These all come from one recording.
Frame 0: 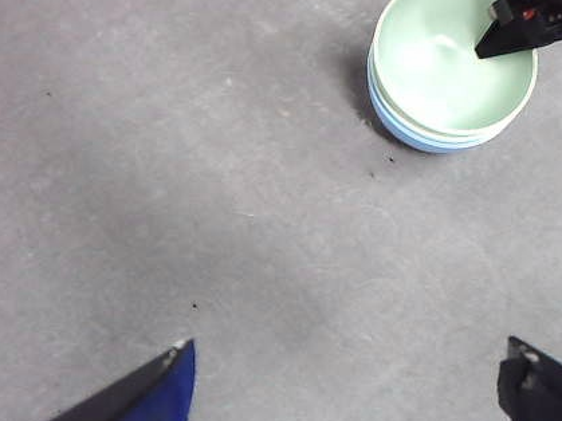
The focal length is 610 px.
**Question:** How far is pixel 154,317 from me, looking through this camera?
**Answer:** Approx. 48.5 cm.

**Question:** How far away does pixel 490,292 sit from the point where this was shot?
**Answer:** Approx. 49.8 cm.

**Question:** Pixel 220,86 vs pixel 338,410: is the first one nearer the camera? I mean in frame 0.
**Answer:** No.

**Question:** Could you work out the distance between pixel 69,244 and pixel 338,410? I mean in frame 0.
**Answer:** Approx. 25.3 cm.

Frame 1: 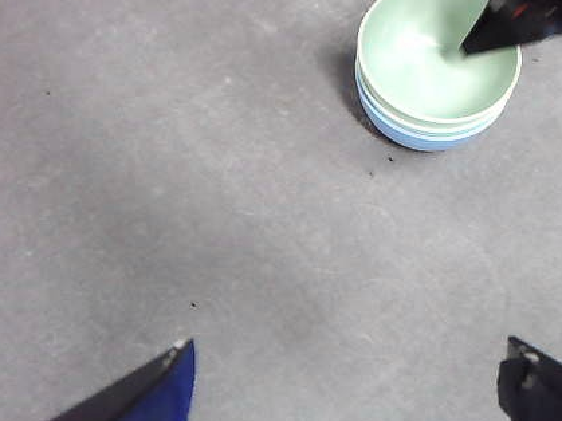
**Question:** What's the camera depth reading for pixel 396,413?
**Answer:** Approx. 45.4 cm.

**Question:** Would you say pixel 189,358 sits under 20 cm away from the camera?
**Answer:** Yes.

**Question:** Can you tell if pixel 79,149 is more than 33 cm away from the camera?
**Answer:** Yes.

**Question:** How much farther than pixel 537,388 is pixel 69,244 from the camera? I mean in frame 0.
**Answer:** Approx. 40.8 cm.

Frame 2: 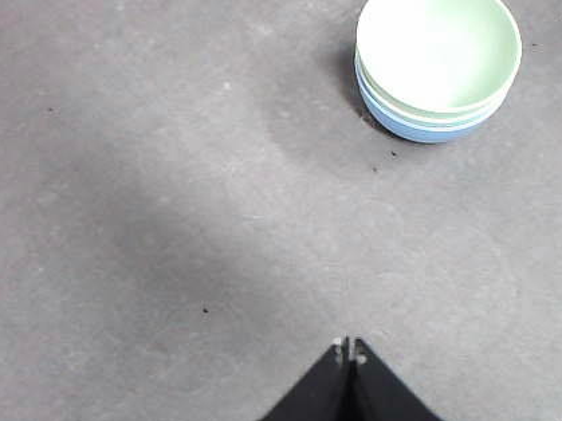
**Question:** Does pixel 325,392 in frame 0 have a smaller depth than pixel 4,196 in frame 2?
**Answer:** Yes.

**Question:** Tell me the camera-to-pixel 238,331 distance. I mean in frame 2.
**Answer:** Approx. 48.3 cm.

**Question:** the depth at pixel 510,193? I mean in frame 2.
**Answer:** Approx. 53.4 cm.

